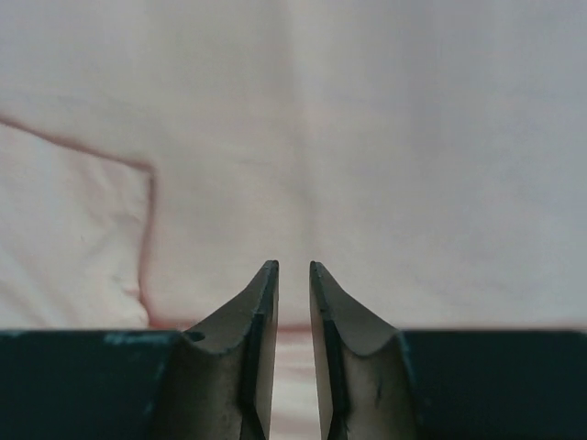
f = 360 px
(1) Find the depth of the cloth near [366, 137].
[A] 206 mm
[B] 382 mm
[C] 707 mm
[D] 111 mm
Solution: A
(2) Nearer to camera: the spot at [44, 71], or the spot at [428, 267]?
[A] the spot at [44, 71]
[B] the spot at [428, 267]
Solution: A
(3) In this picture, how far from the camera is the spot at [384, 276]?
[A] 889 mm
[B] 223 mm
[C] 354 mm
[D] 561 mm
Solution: B
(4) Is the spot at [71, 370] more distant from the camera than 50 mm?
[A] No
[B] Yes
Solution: A
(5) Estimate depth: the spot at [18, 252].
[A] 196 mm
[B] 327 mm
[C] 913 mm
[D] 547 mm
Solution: A
